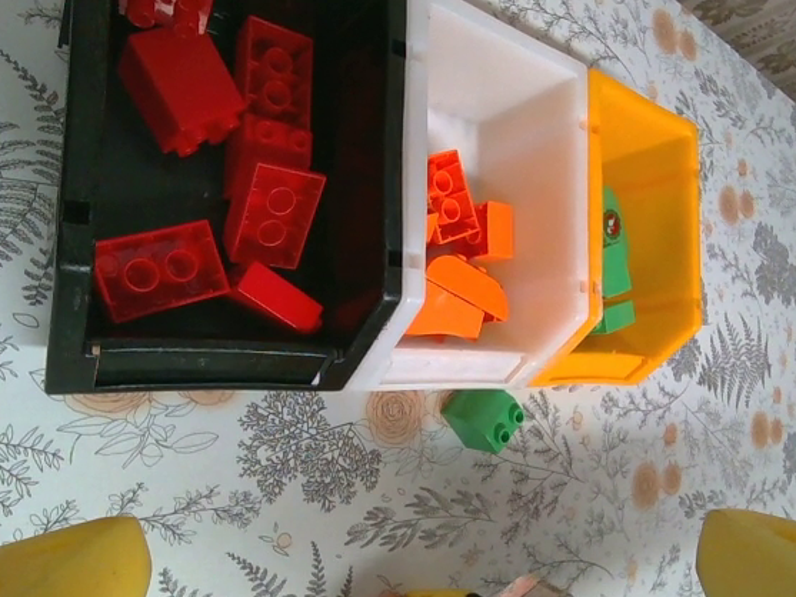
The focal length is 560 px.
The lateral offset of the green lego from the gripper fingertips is 4 cm right.
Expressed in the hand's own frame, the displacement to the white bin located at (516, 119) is 6 cm right, 4 cm up and 29 cm forward.
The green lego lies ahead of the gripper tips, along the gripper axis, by 20 cm.
